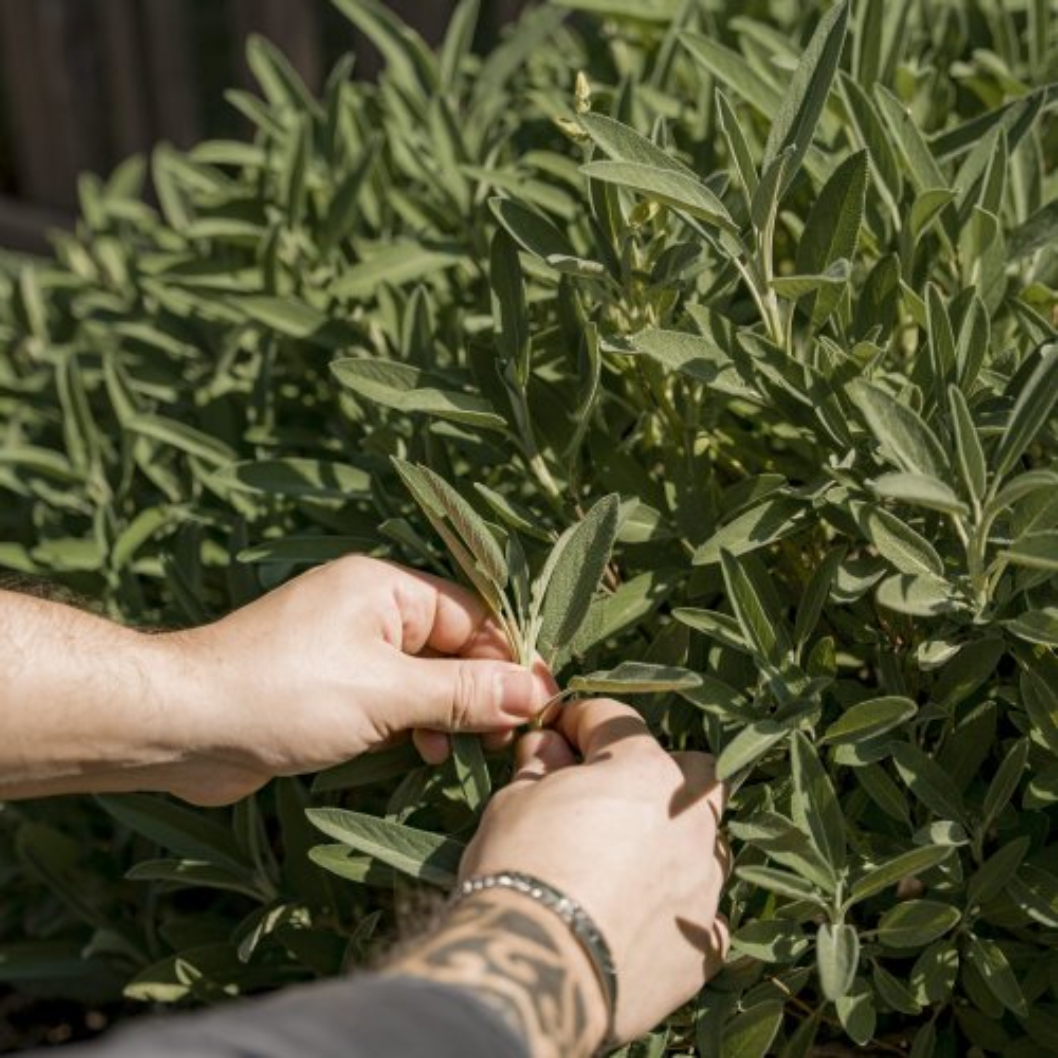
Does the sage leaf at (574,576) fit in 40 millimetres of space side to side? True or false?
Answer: True
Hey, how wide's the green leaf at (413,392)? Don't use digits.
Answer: Nineteen millimetres
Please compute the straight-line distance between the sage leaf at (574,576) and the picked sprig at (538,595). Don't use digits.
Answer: Seventeen millimetres
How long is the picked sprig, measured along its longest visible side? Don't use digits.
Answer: One hundred forty millimetres
